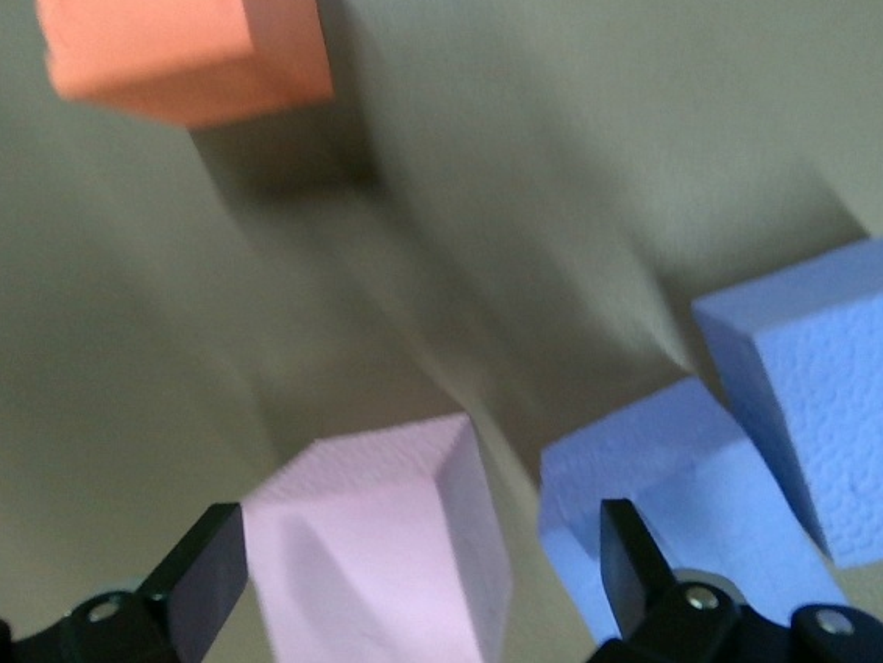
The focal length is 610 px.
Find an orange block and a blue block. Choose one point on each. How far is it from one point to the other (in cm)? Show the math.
Orange block: pixel (177, 16), depth ~ 15.7 cm
Blue block: pixel (836, 350), depth ~ 13.3 cm
Difference in the image plane ~ 18.0 cm
Depth difference = 15.7 - 13.3 = 2.4 cm
Straight-line distance = sqrt(difference in the image plane**2 + depth difference**2) = sqrt(18.0**2 + 2.4**2) = 18.2 cm
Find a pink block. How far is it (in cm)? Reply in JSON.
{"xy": [378, 562], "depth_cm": 15.9}
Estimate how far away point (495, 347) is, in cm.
20.8
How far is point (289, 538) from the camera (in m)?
0.162
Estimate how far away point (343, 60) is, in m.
0.208
